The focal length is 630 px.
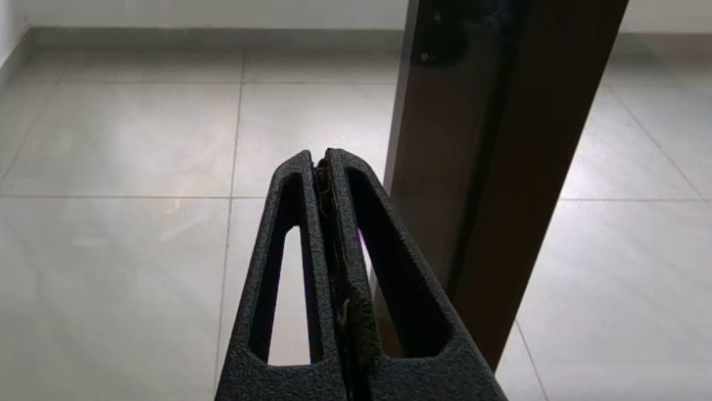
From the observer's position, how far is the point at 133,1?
2066 millimetres

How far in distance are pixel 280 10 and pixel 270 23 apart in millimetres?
58

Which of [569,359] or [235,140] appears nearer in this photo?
[569,359]

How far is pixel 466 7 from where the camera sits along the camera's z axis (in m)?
0.518

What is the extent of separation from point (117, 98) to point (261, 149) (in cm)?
51.8

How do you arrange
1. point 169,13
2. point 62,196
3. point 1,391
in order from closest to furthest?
point 1,391 → point 62,196 → point 169,13

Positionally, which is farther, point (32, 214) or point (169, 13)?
point (169, 13)

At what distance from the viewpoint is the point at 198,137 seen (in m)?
1.791

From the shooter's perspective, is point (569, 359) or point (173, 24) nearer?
point (569, 359)

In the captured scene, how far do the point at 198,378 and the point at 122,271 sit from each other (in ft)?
1.089

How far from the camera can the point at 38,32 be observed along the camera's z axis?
6.761 ft

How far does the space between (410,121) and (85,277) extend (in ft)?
3.288

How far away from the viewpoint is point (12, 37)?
1880 mm

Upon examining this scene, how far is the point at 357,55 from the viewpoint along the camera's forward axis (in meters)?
2.232

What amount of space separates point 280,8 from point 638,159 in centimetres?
121.6

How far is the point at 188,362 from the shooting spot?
3.994ft

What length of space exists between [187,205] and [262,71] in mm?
725

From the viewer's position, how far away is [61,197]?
149.3 cm

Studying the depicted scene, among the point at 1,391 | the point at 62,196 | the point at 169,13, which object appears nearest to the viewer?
the point at 1,391

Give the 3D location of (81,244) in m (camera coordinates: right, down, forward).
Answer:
(-0.645, 0.103, 1.389)

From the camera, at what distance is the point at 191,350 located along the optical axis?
123.8 cm

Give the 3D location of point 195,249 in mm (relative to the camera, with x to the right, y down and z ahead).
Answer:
(-388, 116, 1452)

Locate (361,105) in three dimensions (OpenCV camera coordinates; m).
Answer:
(0.005, -0.301, 2.000)
